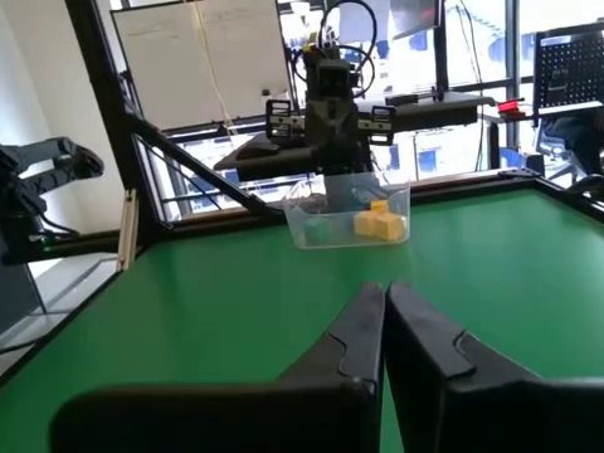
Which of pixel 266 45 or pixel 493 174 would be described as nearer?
pixel 493 174

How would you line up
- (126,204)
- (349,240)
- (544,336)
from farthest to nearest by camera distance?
(126,204) > (349,240) > (544,336)

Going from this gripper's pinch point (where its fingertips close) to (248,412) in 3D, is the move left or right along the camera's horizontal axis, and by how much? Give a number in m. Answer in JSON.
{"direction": "left", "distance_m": 0.027}

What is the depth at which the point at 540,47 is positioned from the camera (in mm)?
1953

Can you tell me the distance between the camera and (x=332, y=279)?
0.53 metres

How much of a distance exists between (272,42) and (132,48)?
939 millimetres

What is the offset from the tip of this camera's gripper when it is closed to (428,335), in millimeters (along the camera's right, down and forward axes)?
(0, 0, -36)

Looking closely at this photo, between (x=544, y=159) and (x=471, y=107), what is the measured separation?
2.04 m

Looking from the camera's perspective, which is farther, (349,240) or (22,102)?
(22,102)

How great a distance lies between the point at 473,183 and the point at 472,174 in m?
0.05

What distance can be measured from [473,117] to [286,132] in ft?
2.27

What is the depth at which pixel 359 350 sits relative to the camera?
0.07 m

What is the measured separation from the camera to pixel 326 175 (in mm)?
734

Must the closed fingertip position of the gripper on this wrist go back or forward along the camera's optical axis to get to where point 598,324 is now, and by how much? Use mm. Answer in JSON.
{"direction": "forward", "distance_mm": 240}

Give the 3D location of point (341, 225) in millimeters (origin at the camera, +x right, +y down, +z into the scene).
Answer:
(61, -1, 612)

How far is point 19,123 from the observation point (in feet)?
8.97

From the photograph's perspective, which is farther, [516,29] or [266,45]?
[516,29]

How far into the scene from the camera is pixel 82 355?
1.531 ft

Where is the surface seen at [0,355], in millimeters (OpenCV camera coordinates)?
(-312, 135, 461)

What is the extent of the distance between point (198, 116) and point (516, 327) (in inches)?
116.31

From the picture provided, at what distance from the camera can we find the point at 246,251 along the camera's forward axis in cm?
67.9

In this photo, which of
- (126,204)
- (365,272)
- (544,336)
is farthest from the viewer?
(126,204)

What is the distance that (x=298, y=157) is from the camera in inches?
43.63

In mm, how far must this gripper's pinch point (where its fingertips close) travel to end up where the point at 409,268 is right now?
427

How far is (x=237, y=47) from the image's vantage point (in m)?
2.82

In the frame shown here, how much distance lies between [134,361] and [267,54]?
272.5cm

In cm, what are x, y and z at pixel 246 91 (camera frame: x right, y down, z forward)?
(-38.2, -94.6, 292.7)
